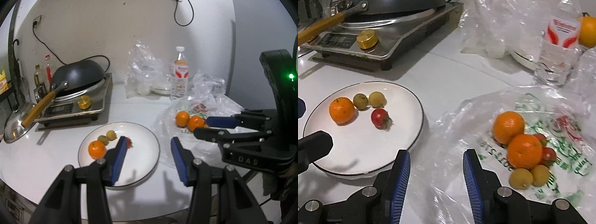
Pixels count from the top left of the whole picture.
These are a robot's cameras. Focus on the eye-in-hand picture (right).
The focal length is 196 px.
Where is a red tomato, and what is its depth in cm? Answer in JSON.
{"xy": [379, 117], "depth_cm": 25.8}
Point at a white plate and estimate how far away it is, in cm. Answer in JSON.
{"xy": [388, 150], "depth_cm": 24.2}
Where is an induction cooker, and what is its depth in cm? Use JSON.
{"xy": [388, 38], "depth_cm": 35.4}
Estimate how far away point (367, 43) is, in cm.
33.0
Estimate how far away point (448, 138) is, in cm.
22.1
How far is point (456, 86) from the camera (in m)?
0.364
